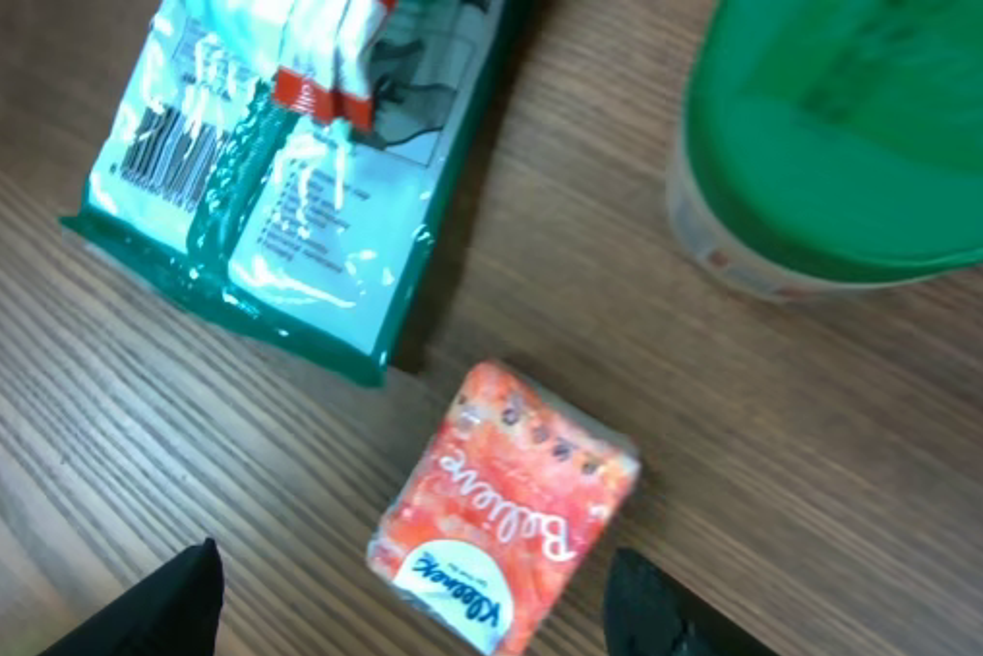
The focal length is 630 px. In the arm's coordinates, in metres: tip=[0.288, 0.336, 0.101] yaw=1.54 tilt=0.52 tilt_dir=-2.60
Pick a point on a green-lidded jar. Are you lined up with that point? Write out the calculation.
Green-lidded jar: at (854, 177)
Spot straight below the gripper: (500, 473)
Offset right in the image ≈ 0.066 m
Offset up in the image ≈ 0.062 m
Image right, in the arm's axes = (cos(yaw), sin(yaw)) = (cos(1.54), sin(1.54)) = (0.031, 1.000)
Image up, in the arm's axes = (-sin(yaw), cos(yaw)) = (-1.000, 0.031)
Move = offset right * image right + offset up * image up = 0.066 * (0.031, 1.000) + 0.062 * (-1.000, 0.031) = (-0.060, 0.068) m
New position = tip + move = (0.288, 0.336) + (-0.060, 0.068) = (0.228, 0.404) m
Length of the move = sqrt((-0.060)^2 + 0.068^2) = 0.091 m
Lined up (within 0.02 m)? 0.091 >= 0.02, so no
